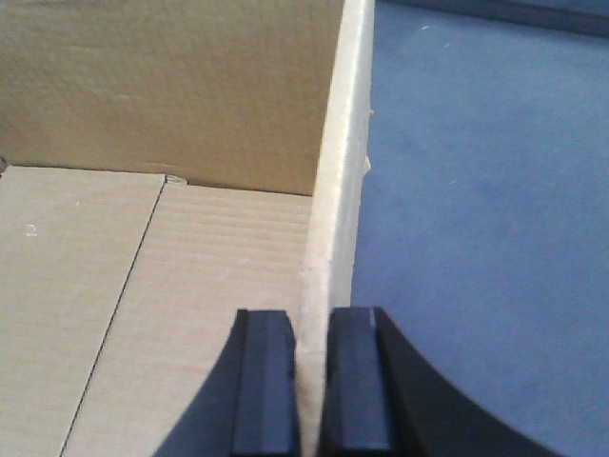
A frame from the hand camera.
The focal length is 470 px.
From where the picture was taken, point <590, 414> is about 44.4 centimetres away.
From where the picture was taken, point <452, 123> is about 71.6 centimetres away.
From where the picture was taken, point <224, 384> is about 8.5 centimetres away.
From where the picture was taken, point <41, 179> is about 38.1 centimetres away.
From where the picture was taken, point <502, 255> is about 56.3 centimetres away.
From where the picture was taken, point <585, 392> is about 45.8 centimetres away.
